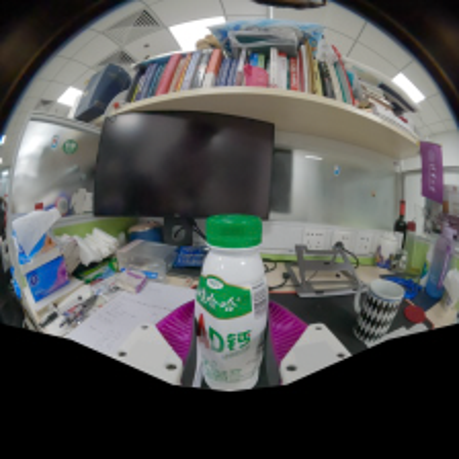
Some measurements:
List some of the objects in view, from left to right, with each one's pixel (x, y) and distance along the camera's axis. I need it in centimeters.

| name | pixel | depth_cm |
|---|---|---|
| white paper sheet | [105, 330] | 19.4 |
| clear plastic container | [152, 259] | 41.8 |
| black computer monitor | [167, 164] | 47.2 |
| gray metal laptop stand | [349, 283] | 41.4 |

